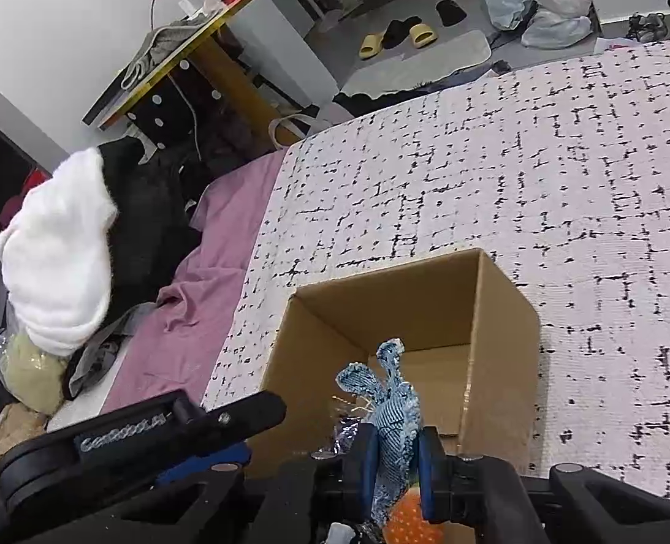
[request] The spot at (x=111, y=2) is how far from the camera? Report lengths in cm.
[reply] 138.7 cm
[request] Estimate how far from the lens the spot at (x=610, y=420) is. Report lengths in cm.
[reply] 22.1 cm
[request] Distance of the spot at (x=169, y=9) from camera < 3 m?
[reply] Yes
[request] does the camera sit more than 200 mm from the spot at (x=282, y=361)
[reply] Yes
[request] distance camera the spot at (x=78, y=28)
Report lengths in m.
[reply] 1.328 m
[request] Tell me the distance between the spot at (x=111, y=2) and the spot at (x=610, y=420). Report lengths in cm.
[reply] 193.5 cm
